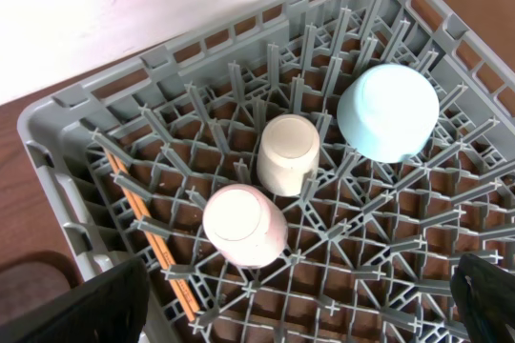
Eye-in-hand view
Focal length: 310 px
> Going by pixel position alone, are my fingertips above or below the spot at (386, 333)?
Above.
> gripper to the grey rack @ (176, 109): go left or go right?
Left.
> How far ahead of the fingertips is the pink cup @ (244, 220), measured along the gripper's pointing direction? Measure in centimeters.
~14.1 centimeters.
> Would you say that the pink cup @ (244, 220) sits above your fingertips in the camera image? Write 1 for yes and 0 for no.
1.
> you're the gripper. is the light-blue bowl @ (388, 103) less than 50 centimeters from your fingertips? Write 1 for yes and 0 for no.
1
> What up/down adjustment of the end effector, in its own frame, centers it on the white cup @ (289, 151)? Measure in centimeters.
3.6 centimeters down.
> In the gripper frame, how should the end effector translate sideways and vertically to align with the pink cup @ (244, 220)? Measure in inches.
1.7 inches left, 2.8 inches down.
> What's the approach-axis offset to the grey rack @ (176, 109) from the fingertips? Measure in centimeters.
~33.6 centimeters.
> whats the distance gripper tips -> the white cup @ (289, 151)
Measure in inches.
~8.3 inches.
